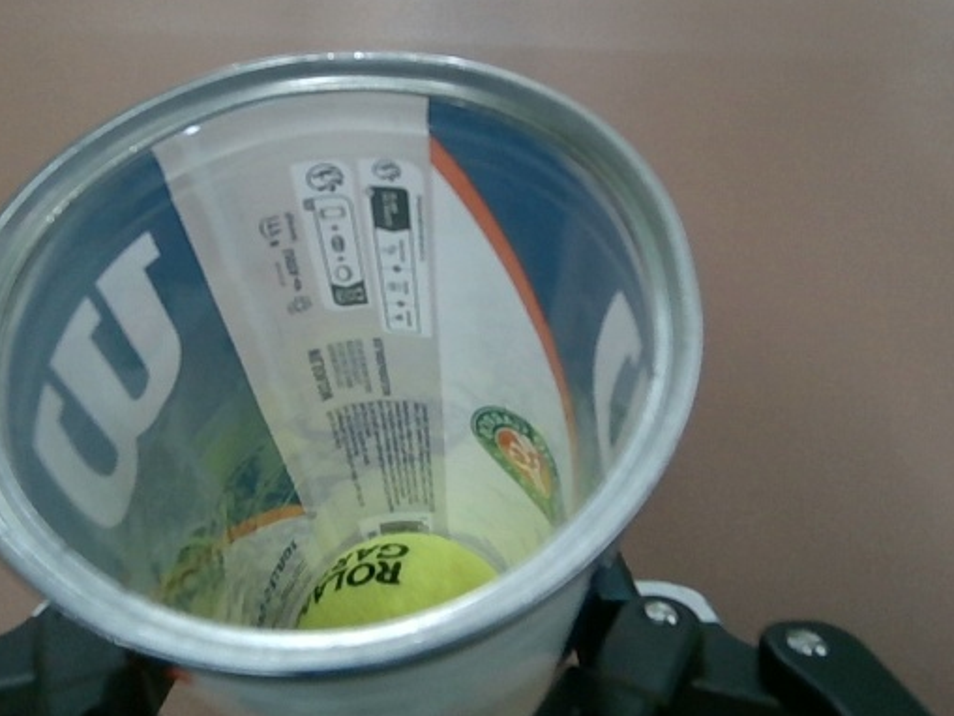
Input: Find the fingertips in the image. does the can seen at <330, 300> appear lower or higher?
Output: higher
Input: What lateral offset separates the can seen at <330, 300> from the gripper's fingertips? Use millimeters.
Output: 11 millimeters to the left
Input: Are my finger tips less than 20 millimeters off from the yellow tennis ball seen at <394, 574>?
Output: yes
